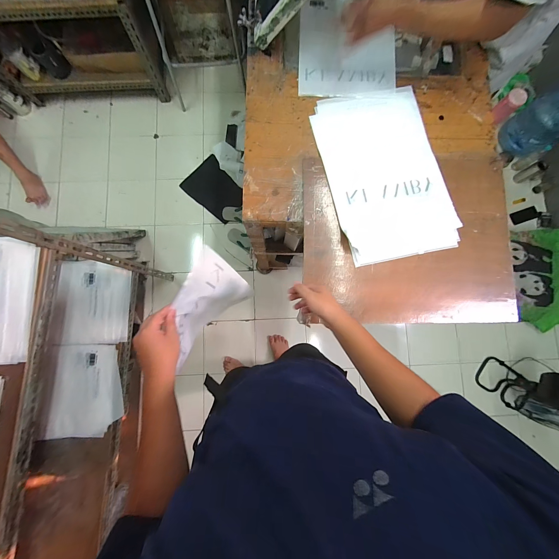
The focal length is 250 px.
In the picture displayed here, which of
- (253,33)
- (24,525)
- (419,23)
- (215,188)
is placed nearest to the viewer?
(419,23)

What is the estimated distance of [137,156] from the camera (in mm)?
1615

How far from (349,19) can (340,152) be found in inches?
11.98

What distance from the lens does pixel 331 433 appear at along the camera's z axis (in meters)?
0.27

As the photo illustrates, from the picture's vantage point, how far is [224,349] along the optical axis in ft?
4.80

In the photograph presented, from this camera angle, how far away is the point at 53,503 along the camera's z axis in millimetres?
983

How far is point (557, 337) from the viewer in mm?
1510

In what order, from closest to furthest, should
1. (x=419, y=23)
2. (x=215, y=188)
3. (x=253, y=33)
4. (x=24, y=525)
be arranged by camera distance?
(x=419, y=23)
(x=253, y=33)
(x=24, y=525)
(x=215, y=188)

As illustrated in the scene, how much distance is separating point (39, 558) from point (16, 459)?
74.5 cm

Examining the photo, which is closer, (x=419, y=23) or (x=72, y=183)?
(x=419, y=23)

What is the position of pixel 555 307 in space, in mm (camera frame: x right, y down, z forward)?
(1563, 158, 1393)

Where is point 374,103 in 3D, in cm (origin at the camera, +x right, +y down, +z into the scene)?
(29.2, -54.0, 75.3)

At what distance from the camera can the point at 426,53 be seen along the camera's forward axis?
0.78m

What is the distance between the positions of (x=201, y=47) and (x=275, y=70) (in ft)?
4.33

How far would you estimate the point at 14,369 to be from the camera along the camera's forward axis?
630mm

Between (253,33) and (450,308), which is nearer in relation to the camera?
(450,308)

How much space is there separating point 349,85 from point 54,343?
145.4 centimetres

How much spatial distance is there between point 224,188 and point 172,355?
1331 mm

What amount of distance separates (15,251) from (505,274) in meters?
1.31

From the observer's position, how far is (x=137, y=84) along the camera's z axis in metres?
1.55

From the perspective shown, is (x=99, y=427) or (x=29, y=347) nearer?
(x=29, y=347)

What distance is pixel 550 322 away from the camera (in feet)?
4.81

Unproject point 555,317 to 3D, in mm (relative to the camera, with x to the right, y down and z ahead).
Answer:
(1637, 227, 1456)
